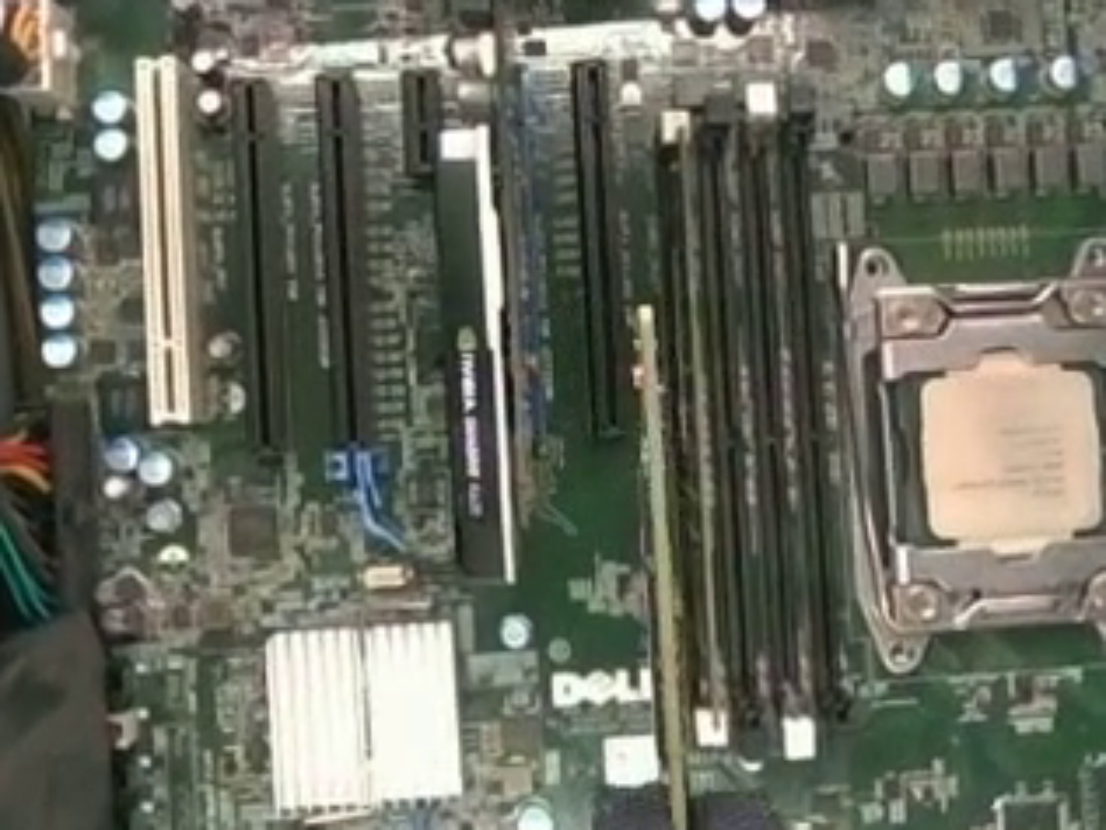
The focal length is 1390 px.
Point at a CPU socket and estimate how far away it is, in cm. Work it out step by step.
Position in the image: (1013, 453)
Edge pixels: (1000, 286), (1015, 625)
Size in pixels = sqrt((1015 - 1000)^2 + (625 - 286)^2) = 339 px
True size ≈ 8.2 cm
Depth = focal length * true size / size in pixels = 1390 * 8.2 / 339 = 33.6 cm
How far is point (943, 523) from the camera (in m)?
0.332
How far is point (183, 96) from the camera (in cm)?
32.7
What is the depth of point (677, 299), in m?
0.337
